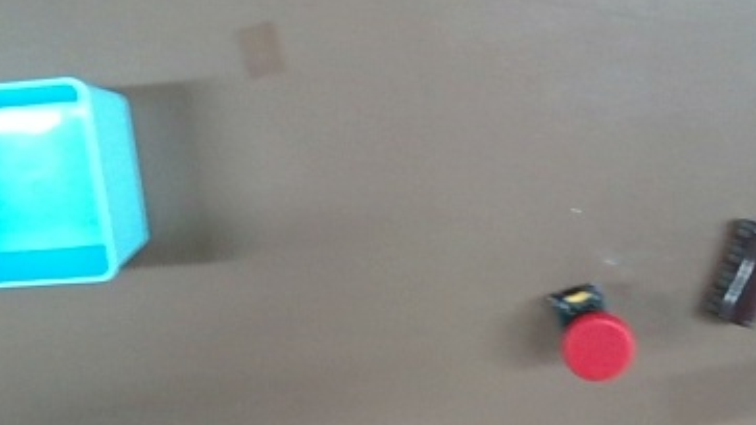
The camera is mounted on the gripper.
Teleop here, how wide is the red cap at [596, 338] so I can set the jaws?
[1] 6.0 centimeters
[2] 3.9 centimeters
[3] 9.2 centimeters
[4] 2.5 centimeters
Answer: 2
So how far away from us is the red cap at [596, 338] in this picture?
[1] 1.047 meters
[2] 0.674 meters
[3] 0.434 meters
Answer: 3
